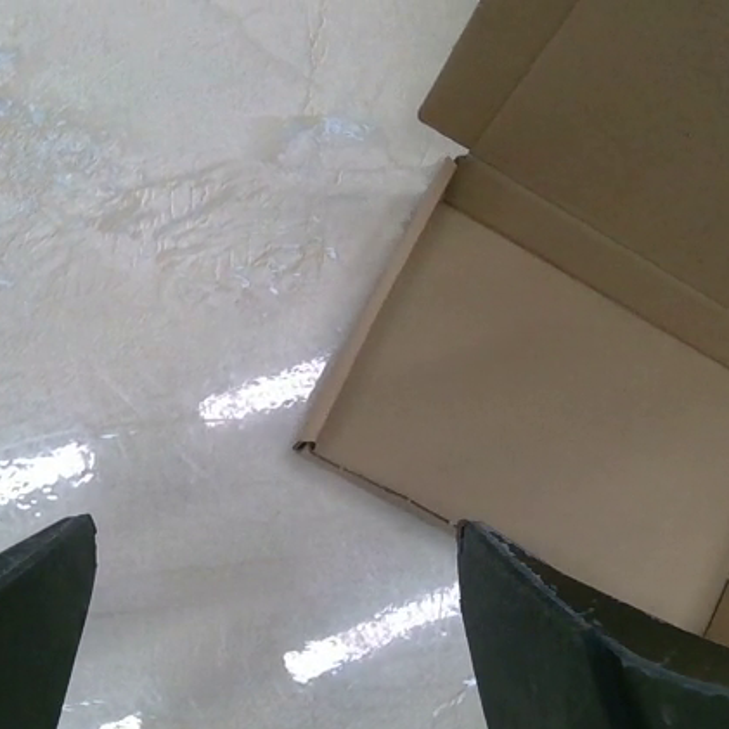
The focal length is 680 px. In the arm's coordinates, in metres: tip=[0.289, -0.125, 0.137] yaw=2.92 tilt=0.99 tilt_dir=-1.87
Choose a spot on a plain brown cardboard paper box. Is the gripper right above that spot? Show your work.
Plain brown cardboard paper box: pixel (594, 362)
Going straight down, the gripper lands at: (248, 526)
Error right in the image ≈ 0.153 m
Error up in the image ≈ 0.072 m
Image right, in the arm's axes = (cos(yaw), sin(yaw)) = (cos(2.92), sin(2.92)) = (-0.976, 0.220)
Image up, in the arm's axes = (-sin(yaw), cos(yaw)) = (-0.220, -0.976)
Move = error right × image right + error up × image up = 0.153 × (-0.976, 0.220) + 0.072 × (-0.220, -0.976) = (-0.165, -0.037) m
Goal = tip + move = (0.289, -0.125) + (-0.165, -0.037) = (0.124, -0.162) m
Distance to move = √((-0.165)² + (-0.037)²) = 0.169 m
Lined up (within 0.02 m)? 0.169 ≥ 0.02, so no
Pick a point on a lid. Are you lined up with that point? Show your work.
Lid: pixel (686, 125)
Going straight down, the gripper lands at: (248, 526)
Error right in the image ≈ 0.133 m
Error up in the image ≈ 0.127 m
Image right, in the arm's axes = (cos(yaw), sin(yaw)) = (cos(2.92), sin(2.92)) = (-0.976, 0.220)
Image up, in the arm's axes = (-sin(yaw), cos(yaw)) = (-0.220, -0.976)
Move = error right × image right + error up × image up = 0.133 × (-0.976, 0.220) + 0.127 × (-0.220, -0.976) = (-0.158, -0.095) m
Goal = tip + move = (0.289, -0.125) + (-0.158, -0.095) = (0.131, -0.220) m
Distance to move = √((-0.158)² + (-0.095)²) = 0.184 m
Lined up (within 0.02 m)? 0.184 ≥ 0.02, so no
